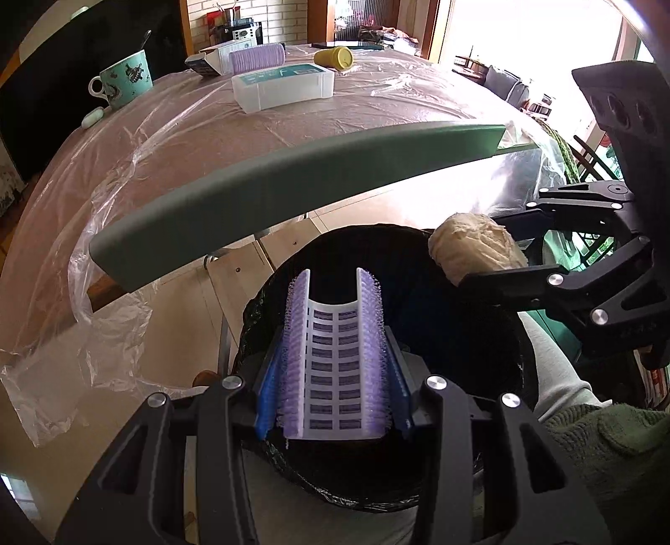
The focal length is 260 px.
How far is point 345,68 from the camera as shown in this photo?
0.238 m

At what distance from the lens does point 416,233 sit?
231mm

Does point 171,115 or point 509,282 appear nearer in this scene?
point 509,282

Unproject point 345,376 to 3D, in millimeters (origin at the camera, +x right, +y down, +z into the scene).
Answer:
(4, 36, 86)

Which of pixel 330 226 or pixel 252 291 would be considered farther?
pixel 330 226

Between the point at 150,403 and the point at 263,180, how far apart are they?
3.81 inches

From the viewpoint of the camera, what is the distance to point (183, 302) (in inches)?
35.16

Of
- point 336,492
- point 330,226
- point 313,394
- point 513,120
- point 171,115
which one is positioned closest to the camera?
point 313,394

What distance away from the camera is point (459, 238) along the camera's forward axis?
0.375 feet

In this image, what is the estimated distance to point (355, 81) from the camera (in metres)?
0.219

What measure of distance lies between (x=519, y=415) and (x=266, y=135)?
0.630 feet

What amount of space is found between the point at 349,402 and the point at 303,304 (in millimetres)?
42

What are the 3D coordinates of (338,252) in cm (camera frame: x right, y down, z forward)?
(0.4, -1.9, 22.7)

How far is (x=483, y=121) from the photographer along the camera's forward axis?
0.509 feet

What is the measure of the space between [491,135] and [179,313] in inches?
41.34

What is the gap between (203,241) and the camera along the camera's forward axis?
0.109 m

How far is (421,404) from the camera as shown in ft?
0.231

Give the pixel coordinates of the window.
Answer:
(524, 46)
